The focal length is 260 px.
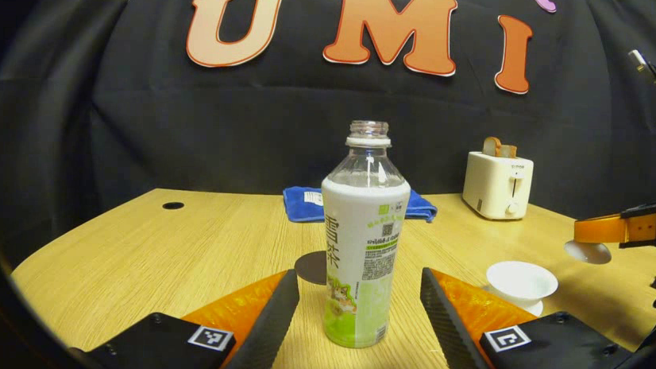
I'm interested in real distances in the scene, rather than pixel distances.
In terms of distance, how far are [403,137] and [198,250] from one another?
51.6cm

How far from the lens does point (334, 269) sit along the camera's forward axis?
6.36 inches

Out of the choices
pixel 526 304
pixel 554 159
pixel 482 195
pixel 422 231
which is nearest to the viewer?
pixel 526 304

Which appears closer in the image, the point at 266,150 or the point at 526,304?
the point at 526,304

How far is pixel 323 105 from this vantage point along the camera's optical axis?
1.830ft

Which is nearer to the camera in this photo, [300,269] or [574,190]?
[300,269]

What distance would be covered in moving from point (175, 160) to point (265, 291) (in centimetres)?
59.5

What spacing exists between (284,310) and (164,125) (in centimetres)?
63.1

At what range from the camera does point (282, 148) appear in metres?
0.58

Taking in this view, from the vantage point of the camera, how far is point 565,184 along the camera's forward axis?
1.873 feet

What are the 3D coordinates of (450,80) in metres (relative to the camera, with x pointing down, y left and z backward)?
(-0.298, -0.309, -0.541)

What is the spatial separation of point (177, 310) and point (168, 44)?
688mm

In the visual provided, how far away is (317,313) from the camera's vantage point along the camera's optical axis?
22.3 cm

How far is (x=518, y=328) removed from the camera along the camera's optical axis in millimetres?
60

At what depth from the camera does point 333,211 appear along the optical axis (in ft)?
0.50

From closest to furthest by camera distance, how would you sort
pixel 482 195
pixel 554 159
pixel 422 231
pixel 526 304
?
pixel 526 304 → pixel 422 231 → pixel 482 195 → pixel 554 159

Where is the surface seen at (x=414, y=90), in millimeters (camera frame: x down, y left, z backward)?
(-260, -209, -553)

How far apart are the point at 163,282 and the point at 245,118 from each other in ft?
1.46

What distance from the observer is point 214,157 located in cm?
58.2

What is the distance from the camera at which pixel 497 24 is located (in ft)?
1.59

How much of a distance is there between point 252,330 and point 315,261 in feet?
0.83

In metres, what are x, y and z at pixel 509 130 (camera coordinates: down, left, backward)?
(-0.169, -0.516, -0.576)

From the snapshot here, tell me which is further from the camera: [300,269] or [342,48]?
[342,48]
